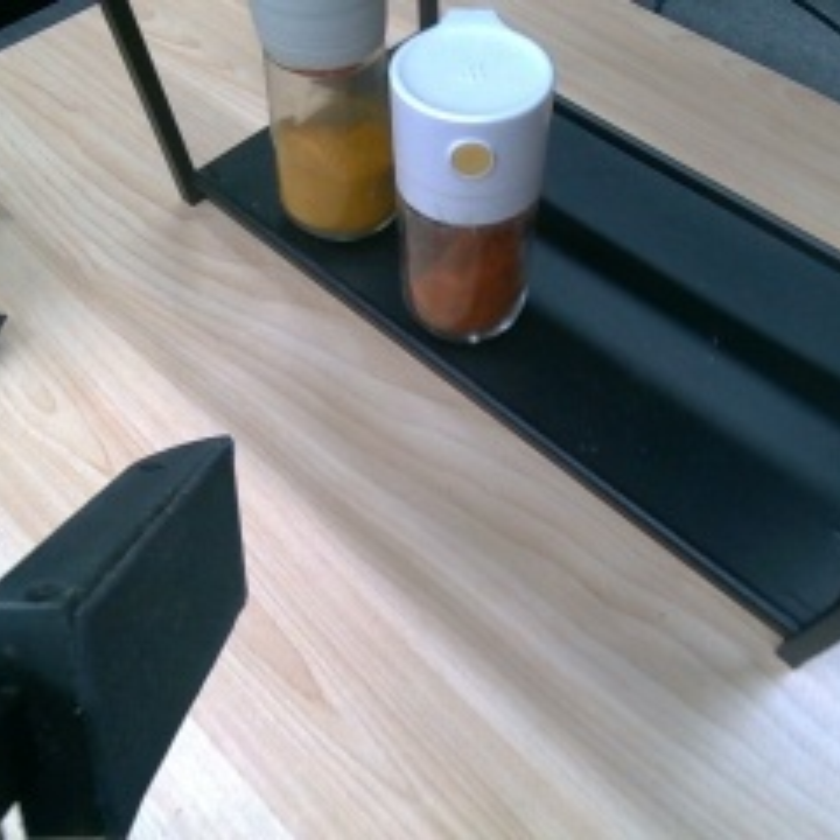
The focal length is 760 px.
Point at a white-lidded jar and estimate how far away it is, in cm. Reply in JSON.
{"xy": [470, 71], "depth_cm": 27.2}
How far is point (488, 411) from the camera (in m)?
0.355
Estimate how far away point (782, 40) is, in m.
1.577
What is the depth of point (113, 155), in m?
0.452
